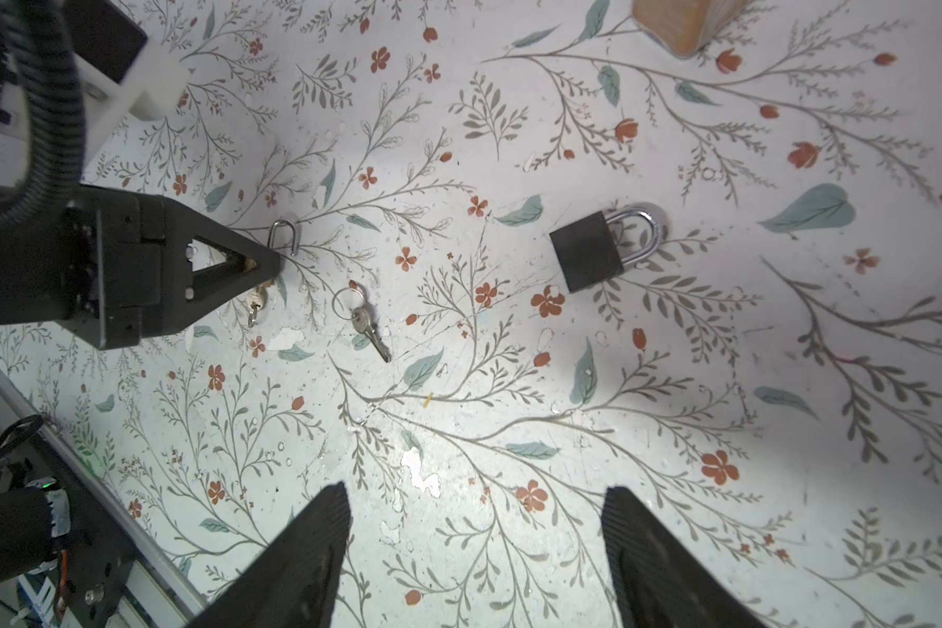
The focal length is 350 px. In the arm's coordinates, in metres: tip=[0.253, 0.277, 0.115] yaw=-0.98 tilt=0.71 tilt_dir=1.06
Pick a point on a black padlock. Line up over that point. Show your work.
Black padlock: at (587, 252)
Spot straight below the gripper: (541, 435)
Gap right in the image ≈ 0.028 m
Gap up in the image ≈ 0.087 m
Image right, in the arm's axes = (cos(yaw), sin(yaw)) = (cos(-0.98), sin(-0.98)) = (0.557, -0.830)
Image up, in the arm's axes = (-sin(yaw), cos(yaw)) = (0.830, 0.557)
Move = gap right × image right + gap up × image up = 0.028 × (0.557, -0.830) + 0.087 × (0.830, 0.557) = (0.088, 0.025) m
Goal = tip + move = (0.253, 0.277) + (0.088, 0.025) = (0.341, 0.302) m
Distance to move = √(0.088² + 0.025²) = 0.091 m
Lined up before the move (within 0.02 m)? 0.091 ≥ 0.02, so no
